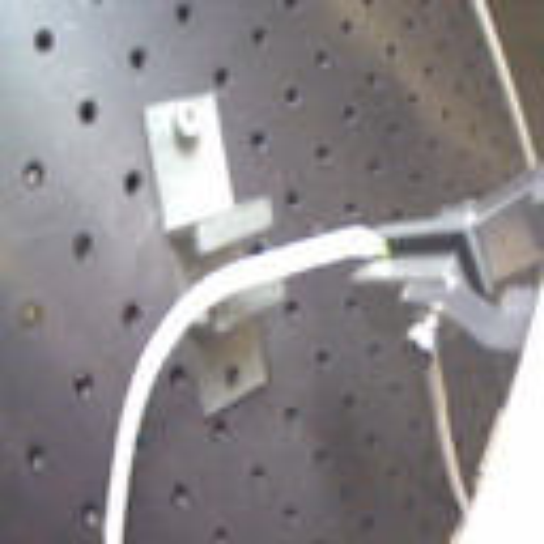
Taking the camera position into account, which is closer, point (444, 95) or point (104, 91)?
point (104, 91)

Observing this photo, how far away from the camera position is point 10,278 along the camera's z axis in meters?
0.13

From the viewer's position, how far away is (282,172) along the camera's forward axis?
0.19 m

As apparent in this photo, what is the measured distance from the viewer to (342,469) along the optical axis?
0.702ft

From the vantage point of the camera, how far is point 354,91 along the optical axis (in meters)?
0.22

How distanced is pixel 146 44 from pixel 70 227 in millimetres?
60

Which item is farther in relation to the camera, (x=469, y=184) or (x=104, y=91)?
(x=469, y=184)

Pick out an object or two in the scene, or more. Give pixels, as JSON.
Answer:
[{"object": "fixture", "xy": [210, 214]}, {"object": "cable", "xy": [227, 278]}]

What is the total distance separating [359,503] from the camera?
221 mm

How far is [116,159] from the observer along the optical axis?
15.2 cm

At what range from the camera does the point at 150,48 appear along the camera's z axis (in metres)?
0.16

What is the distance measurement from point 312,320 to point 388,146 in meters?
0.09

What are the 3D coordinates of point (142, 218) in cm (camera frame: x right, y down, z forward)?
(-4.9, -1.5, 15.7)

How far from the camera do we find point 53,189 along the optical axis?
5.45 inches

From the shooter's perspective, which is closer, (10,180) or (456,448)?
(10,180)

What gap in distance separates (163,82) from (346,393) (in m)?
0.14

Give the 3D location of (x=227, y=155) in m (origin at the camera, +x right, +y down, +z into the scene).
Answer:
(-0.020, -0.037, 0.178)

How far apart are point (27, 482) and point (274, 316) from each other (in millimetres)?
111
